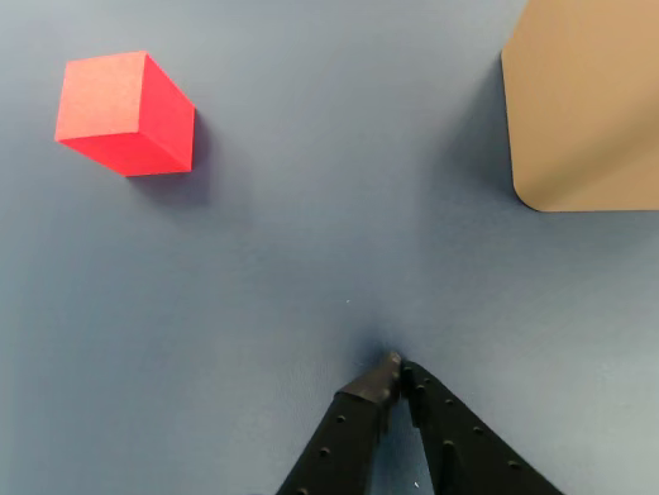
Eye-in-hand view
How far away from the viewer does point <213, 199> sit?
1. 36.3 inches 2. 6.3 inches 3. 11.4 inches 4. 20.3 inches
2
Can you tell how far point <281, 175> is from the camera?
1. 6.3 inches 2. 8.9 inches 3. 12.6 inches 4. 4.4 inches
1
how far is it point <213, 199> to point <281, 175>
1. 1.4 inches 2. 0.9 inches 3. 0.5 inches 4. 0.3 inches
1
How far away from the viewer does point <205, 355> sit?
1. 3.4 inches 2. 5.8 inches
2
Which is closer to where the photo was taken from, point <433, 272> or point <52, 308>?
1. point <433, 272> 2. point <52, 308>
1
